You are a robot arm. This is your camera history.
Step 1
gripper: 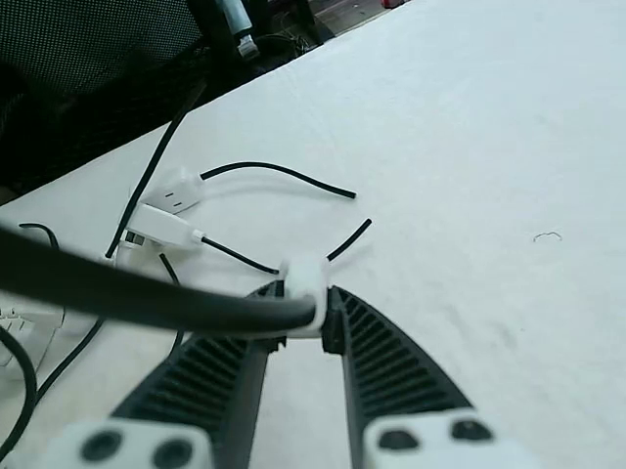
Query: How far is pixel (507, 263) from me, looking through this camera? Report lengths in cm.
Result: roughly 24.6cm
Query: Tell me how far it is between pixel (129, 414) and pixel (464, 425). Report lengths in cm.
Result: roughly 6.1cm
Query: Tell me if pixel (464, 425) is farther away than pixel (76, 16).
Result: no
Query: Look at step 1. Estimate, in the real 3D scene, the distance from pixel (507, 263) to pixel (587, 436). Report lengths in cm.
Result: roughly 9.1cm
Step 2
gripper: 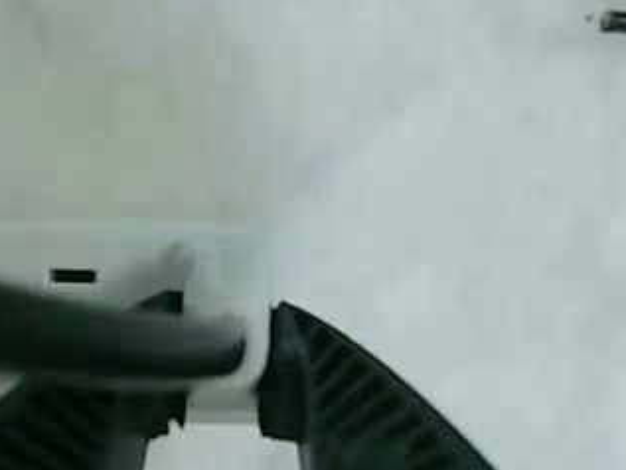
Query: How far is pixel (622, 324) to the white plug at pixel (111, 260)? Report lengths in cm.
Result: roughly 8.0cm
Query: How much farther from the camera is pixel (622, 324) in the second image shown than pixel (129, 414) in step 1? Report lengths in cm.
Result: 6.1cm
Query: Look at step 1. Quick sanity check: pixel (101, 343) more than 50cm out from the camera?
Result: no
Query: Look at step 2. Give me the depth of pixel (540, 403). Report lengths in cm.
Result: roughly 14.2cm
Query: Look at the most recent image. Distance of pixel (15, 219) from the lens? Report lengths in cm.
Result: roughly 13.7cm
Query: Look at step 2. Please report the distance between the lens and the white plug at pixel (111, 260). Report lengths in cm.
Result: roughly 13.5cm
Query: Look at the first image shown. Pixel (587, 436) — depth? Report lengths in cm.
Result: roughly 19.1cm
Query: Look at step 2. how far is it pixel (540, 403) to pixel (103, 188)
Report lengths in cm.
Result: roughly 7.6cm
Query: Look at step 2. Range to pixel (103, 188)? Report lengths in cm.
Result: roughly 13.7cm
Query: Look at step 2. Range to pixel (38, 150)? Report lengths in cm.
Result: roughly 13.6cm
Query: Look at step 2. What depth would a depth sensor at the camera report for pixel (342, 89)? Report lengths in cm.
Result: roughly 13.8cm
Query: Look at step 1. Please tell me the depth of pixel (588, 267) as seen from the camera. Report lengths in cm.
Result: roughly 23.2cm
